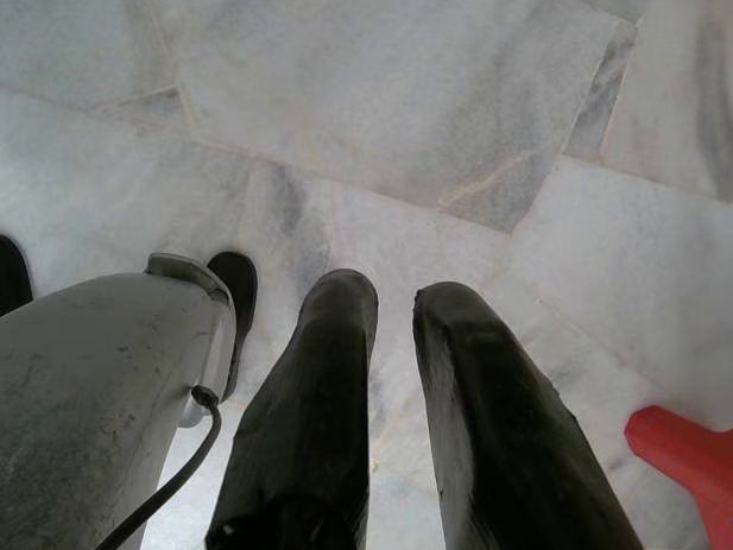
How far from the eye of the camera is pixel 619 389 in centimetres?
75.8

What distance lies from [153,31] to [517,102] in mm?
484

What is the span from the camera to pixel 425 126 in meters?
0.654

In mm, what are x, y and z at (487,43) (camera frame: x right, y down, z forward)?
(165, -317, 655)

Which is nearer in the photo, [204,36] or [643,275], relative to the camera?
[204,36]

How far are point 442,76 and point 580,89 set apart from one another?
204mm

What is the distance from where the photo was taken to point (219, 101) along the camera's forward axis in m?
0.607

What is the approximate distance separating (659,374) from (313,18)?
74.0 cm

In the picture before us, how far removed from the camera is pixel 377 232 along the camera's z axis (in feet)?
2.167

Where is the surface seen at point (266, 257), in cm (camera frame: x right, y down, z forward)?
(-13.4, -2.4, 64.1)

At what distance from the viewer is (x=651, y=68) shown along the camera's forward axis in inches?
27.46

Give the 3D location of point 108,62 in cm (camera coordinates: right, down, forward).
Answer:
(-31.7, -26.1, 58.1)

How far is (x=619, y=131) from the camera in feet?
2.301

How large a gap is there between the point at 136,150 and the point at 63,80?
4.49 inches

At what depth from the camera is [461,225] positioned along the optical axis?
679 mm

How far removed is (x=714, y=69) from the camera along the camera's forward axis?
0.713 meters

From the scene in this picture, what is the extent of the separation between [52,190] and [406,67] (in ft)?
1.574

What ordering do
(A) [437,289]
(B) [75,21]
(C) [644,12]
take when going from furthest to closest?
(C) [644,12] → (B) [75,21] → (A) [437,289]

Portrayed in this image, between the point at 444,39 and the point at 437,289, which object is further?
the point at 444,39

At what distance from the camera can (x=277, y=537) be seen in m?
0.068

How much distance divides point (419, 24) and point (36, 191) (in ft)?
1.757

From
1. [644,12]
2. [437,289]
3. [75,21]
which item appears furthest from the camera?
[644,12]

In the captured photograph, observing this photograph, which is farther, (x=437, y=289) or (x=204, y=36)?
(x=204, y=36)
